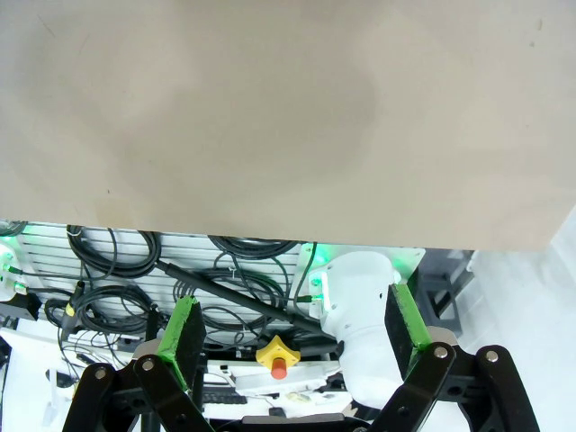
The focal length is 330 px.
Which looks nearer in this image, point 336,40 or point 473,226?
point 336,40

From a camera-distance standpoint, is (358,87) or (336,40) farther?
(358,87)

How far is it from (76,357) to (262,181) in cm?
83.9

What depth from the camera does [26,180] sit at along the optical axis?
0.269m

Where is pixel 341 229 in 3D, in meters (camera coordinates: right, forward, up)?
(0.056, 0.341, -0.005)

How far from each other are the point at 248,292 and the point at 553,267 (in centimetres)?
133.1

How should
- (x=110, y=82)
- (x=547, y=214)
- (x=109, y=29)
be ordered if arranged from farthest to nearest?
1. (x=547, y=214)
2. (x=110, y=82)
3. (x=109, y=29)

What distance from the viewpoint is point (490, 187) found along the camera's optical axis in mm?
311

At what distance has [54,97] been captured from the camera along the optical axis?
0.710 feet

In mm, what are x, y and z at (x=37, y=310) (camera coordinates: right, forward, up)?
(-654, 649, -226)

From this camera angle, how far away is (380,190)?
30.8 centimetres

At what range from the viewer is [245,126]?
25.7 centimetres

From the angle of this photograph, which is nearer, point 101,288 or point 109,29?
point 109,29

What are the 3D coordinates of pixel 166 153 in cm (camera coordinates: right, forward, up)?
(-10.7, 26.8, 6.2)

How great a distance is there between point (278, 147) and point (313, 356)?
0.689 metres

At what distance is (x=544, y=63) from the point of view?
0.686ft

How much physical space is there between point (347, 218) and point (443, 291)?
1.907 metres

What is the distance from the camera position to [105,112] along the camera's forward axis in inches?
9.23

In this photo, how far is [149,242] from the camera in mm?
529

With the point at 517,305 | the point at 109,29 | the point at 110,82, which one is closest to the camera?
the point at 109,29

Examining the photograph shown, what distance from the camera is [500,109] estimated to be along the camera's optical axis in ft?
0.809

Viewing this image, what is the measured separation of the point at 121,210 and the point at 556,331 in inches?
63.23

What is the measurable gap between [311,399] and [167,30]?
3.350ft
